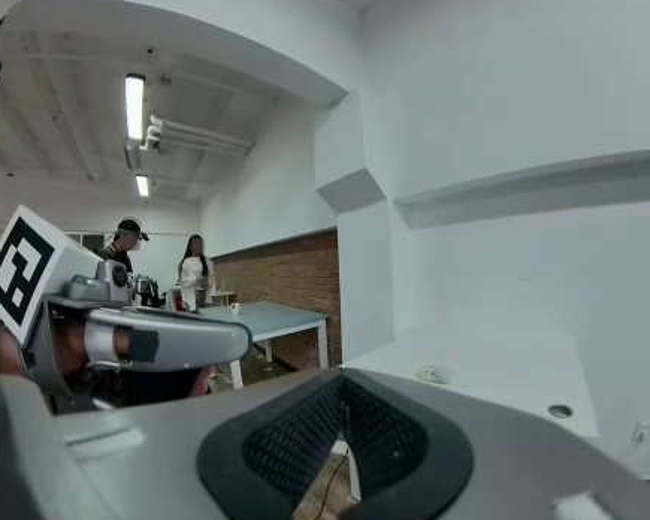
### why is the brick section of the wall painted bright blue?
it isn't blue, the brick section is brown.

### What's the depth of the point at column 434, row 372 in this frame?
0.64 m

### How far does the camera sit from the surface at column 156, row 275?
5.00 m

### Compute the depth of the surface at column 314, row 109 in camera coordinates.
1.82 m

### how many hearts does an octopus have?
an octopus has three hearts.

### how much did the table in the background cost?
i can't tell what the table cost from a photo.

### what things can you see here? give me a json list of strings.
["two people", "table", "mug", "brick wall section", "white walls", "ceiling lights", "black and white square marker", "gripper", "white shelf or counter"]

